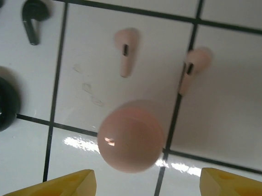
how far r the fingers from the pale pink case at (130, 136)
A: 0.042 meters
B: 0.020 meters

A: 0.042 meters

